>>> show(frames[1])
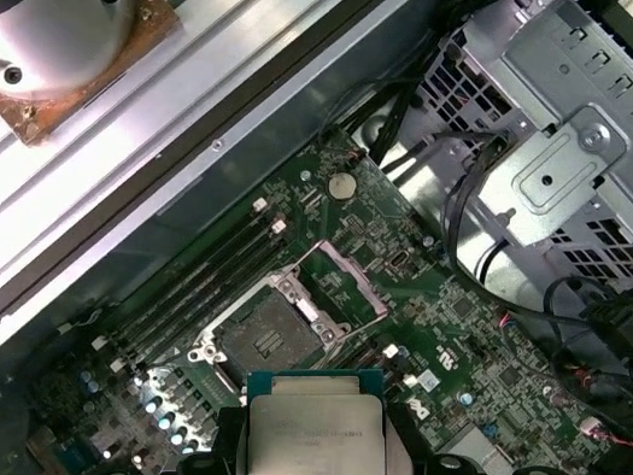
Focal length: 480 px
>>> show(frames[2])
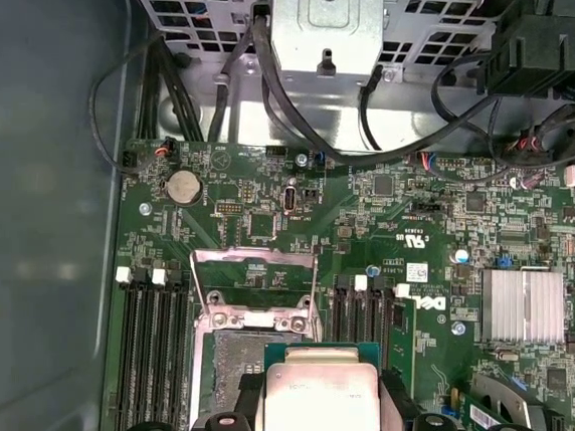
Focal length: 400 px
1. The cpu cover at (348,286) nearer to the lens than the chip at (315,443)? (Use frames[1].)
no
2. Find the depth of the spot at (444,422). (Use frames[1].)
343mm
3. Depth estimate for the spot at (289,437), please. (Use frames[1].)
150mm
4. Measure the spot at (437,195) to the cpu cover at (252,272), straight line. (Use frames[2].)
124mm
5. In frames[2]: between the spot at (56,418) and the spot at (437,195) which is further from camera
the spot at (437,195)
